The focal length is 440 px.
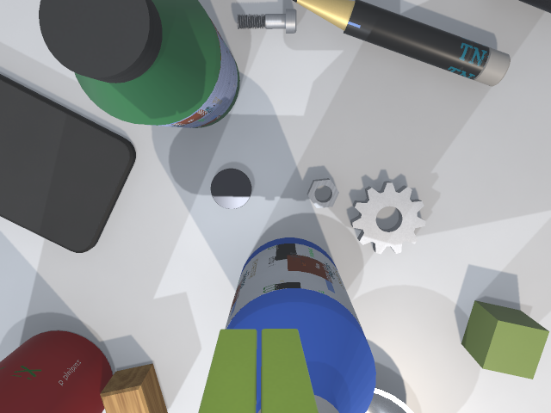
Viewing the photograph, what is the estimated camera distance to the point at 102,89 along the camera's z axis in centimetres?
14.4

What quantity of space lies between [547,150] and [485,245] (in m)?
0.066

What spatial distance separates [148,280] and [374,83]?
181mm

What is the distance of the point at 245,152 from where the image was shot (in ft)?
0.850

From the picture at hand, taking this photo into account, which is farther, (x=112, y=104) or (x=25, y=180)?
(x=25, y=180)

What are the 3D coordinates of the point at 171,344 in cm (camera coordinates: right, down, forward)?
(-6.6, 8.8, 27.9)

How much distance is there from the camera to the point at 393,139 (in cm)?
25.7

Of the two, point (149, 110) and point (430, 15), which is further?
point (430, 15)

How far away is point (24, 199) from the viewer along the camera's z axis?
0.257 metres

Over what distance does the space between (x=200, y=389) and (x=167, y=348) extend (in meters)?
0.035

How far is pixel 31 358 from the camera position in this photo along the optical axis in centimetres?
24.0

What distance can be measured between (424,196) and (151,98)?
0.579 feet

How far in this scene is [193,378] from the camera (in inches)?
11.14

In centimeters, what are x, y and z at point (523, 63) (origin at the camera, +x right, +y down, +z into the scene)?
(14.1, -8.2, 24.9)

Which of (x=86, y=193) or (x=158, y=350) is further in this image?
(x=158, y=350)

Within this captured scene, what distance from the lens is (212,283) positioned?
272 mm

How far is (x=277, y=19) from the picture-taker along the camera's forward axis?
237mm

